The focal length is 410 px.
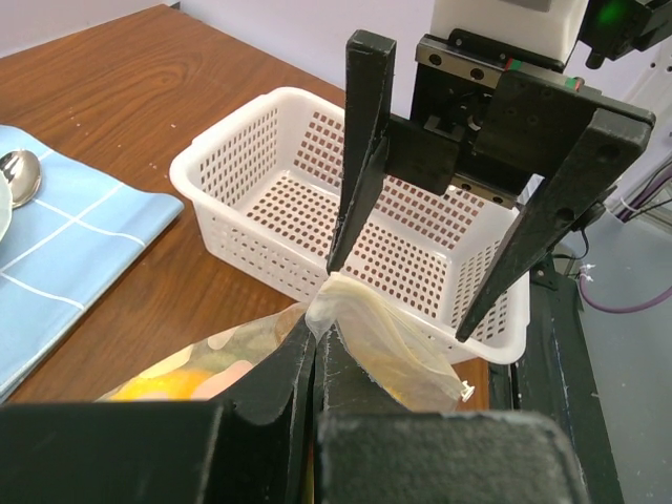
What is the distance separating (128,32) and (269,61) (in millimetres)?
242

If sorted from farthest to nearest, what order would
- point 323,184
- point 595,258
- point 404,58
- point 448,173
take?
point 404,58 > point 595,258 > point 323,184 > point 448,173

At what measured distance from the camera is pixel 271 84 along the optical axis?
2.385ft

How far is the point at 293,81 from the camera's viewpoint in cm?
76.6

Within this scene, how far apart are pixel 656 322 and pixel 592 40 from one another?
0.579 metres

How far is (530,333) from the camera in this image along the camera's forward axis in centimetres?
52.7

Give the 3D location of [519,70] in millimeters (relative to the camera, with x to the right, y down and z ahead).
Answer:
(72, -75, 166)

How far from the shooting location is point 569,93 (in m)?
0.161

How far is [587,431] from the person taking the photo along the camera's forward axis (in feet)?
1.470

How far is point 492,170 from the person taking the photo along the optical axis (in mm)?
234

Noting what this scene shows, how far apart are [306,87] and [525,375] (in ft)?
2.000

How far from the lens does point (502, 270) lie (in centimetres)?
19.7

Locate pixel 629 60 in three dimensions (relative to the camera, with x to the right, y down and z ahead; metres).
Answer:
(0.505, -0.344, 0.713)

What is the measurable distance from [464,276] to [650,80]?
0.296 meters

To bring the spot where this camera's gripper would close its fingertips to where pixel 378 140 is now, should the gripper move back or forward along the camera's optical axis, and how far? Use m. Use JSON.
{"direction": "forward", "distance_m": 0.061}

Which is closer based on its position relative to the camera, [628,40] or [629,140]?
[629,140]

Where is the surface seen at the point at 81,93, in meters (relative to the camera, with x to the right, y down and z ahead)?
(-0.340, -0.210, 0.526)

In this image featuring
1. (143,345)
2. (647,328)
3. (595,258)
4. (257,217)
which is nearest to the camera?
(143,345)

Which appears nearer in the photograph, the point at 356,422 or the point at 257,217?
the point at 356,422

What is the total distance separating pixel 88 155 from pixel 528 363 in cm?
56.9

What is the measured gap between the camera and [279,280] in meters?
0.399

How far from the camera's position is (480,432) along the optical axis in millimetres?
33

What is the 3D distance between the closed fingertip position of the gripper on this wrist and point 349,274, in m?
0.323

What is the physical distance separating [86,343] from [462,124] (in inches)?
12.78

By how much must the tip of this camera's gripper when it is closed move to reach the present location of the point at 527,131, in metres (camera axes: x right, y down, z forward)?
(0.091, -0.080, 0.035)

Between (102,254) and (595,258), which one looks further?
(595,258)

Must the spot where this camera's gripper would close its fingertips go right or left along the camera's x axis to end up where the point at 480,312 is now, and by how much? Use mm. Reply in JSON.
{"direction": "right", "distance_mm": 77}
